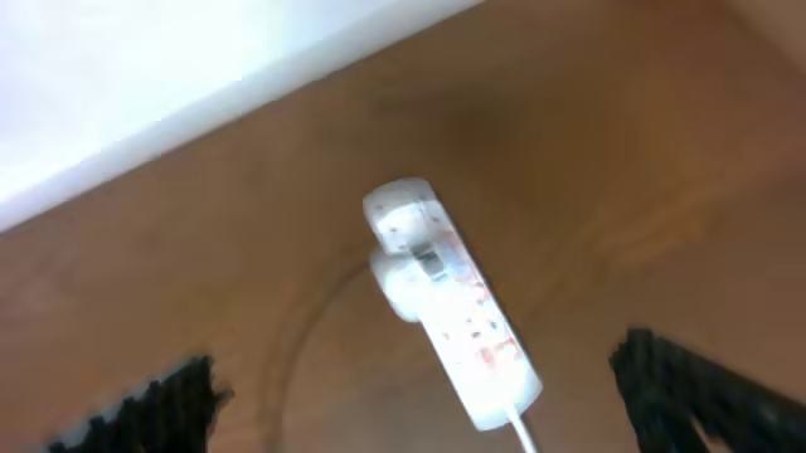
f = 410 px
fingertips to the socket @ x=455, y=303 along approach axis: 22.5 centimeters.
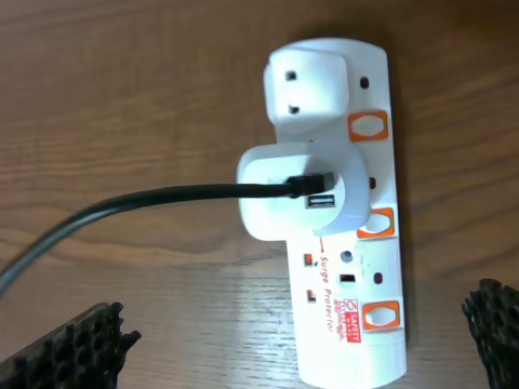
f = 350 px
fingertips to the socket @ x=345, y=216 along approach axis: 7.5 centimeters.
